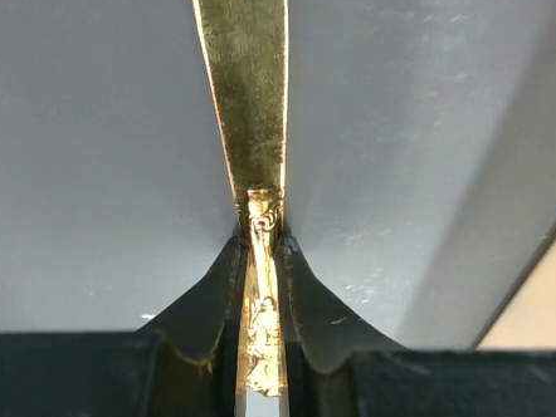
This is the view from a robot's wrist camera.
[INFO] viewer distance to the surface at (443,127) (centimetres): 12.5
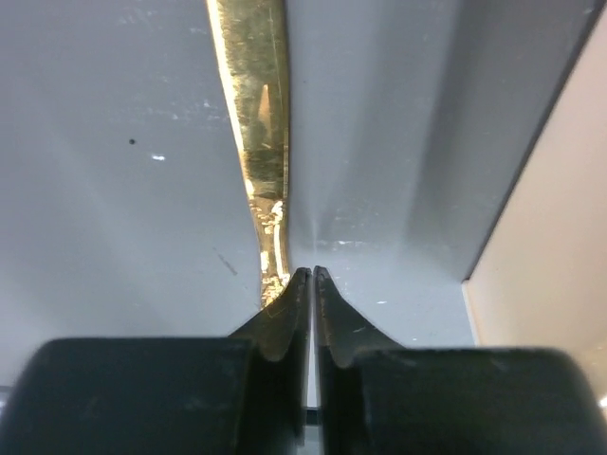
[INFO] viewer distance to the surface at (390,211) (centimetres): 14.1
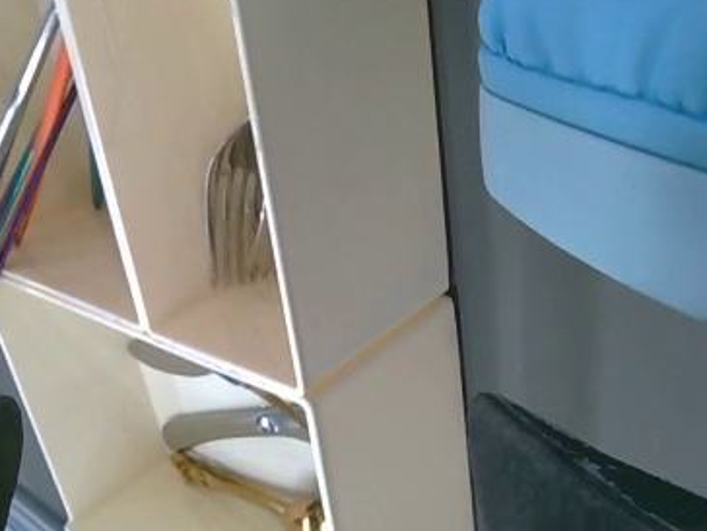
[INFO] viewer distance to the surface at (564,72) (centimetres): 11.2
